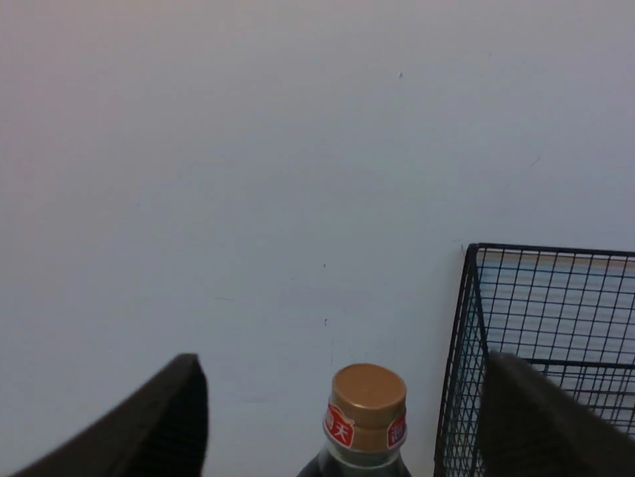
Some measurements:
**What's the depth to the surface at (448, 321)?**
48 centimetres

**Estimate the real-world distance between the surface at (9, 196) and the surface at (278, 350).**
23 centimetres

**Depth reading at the surface at (210, 87)?**
41 centimetres

**Tell me how far into the scene the surface at (278, 350) sits, measured from the camera.**
49 centimetres

**i need the depth for the surface at (186, 180)**
44 centimetres

**How far back from the lens is the surface at (9, 196)?**
44 centimetres

